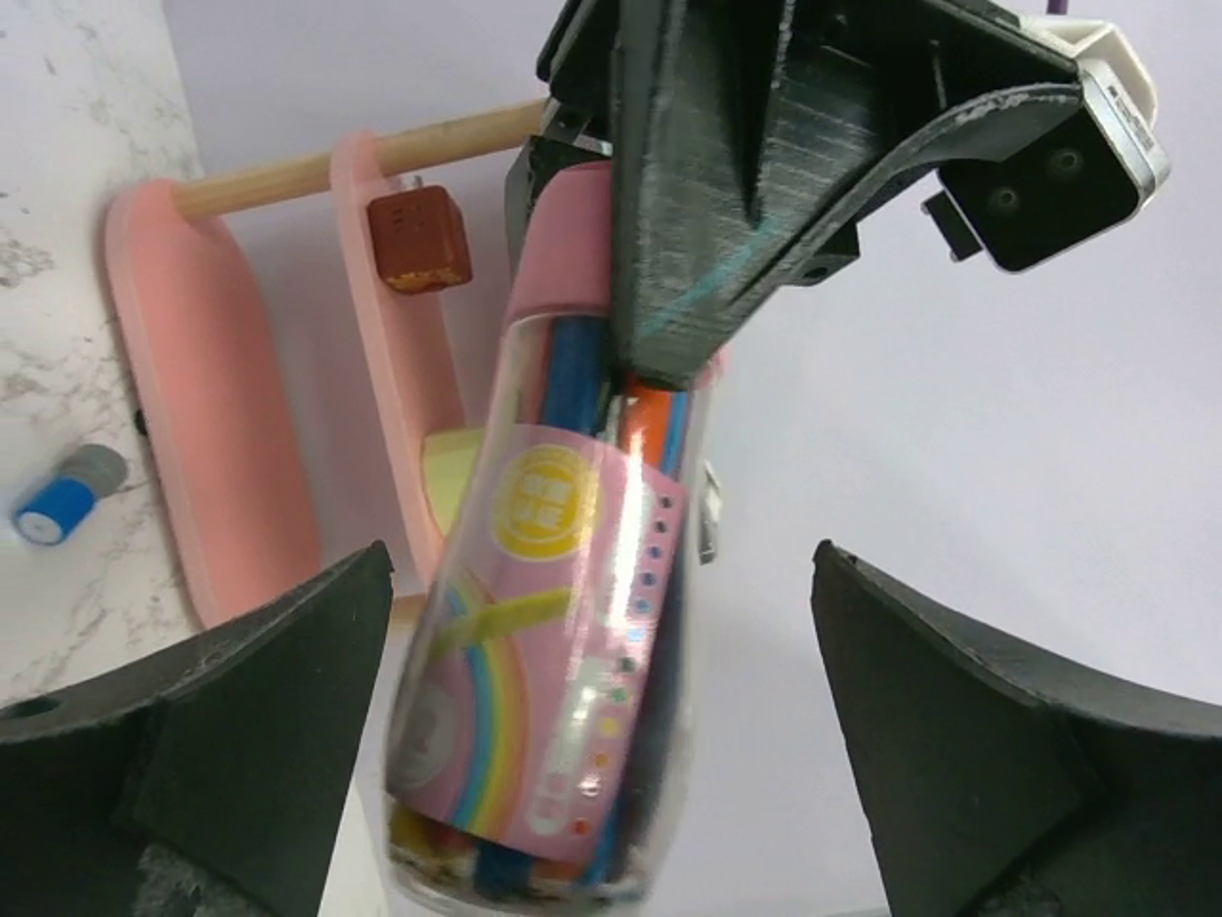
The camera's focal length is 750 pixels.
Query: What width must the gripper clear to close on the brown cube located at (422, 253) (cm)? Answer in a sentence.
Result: The real width of the brown cube located at (422, 253) is roughly 6.2 cm.
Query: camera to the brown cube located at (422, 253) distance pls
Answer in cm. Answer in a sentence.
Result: Looking through the camera, the brown cube located at (422, 253) is about 51.4 cm away.
